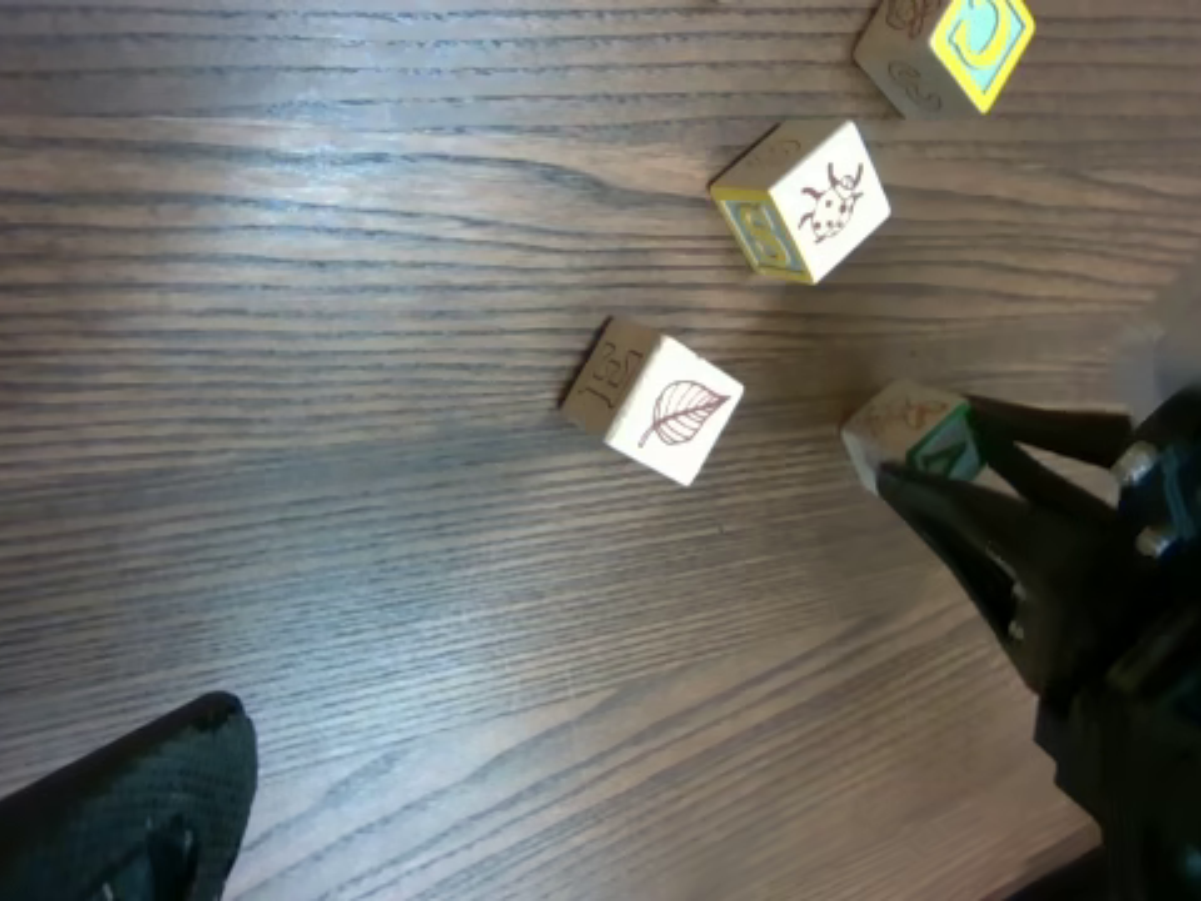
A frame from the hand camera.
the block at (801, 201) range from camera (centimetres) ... 20.3
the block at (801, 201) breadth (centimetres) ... 4.0
